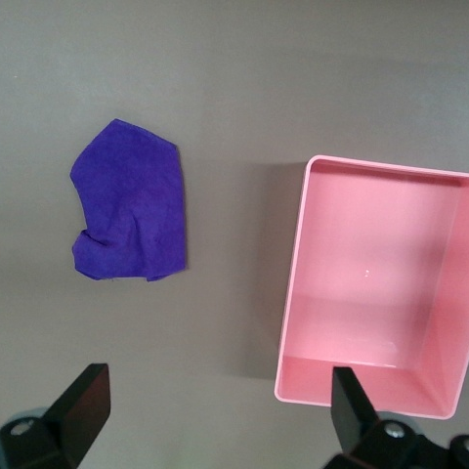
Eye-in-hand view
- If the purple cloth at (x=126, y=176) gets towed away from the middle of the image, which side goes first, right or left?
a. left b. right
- a. left
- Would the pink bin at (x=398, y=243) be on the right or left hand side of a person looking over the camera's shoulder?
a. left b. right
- b. right
